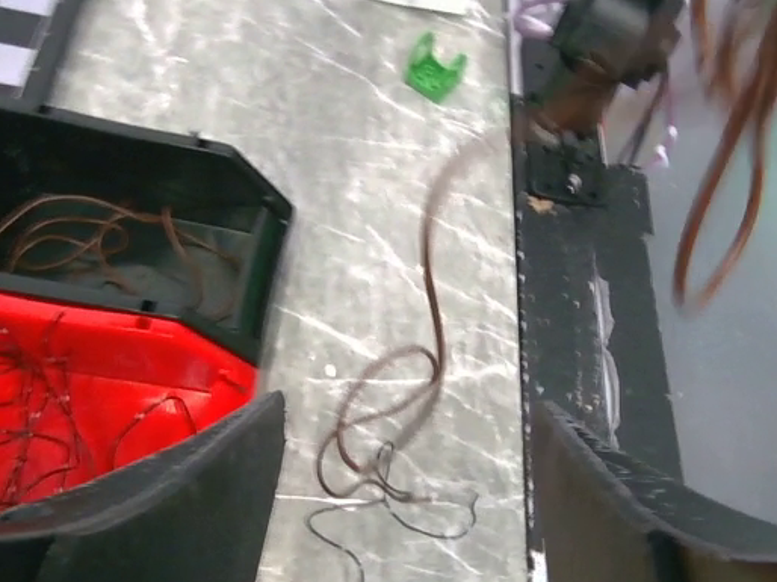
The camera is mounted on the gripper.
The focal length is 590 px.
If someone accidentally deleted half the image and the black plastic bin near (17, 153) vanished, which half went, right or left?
Left.
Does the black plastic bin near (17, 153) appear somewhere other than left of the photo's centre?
No.
